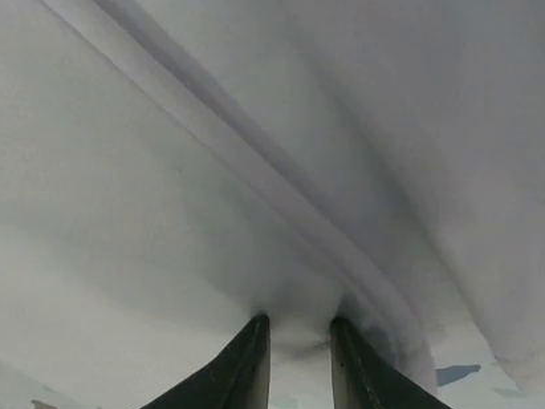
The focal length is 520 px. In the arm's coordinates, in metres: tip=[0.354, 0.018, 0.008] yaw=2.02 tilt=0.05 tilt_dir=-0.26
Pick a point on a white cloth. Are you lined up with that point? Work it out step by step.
White cloth: at (134, 175)
Where the gripper would land: (299, 317)
Error right in the picture ≈ -0.036 m
Error up in the picture ≈ 0.050 m
Picture right, in the arm's axes = (cos(yaw), sin(yaw)) = (cos(2.02), sin(2.02)) = (-0.434, 0.901)
Picture up, in the arm's axes = (-sin(yaw), cos(yaw)) = (-0.901, -0.434)
Move = error right · picture right + error up · picture up = -0.036 · (-0.434, 0.901) + 0.050 · (-0.901, -0.434) = (-0.029, -0.054) m
Goal = tip + move = (0.354, 0.018) + (-0.029, -0.054) = (0.325, -0.036) m
Distance to move = √((-0.029)² + (-0.054)²) = 0.061 m
Lined up (within 0.02 m)? 0.061 ≥ 0.02, so no
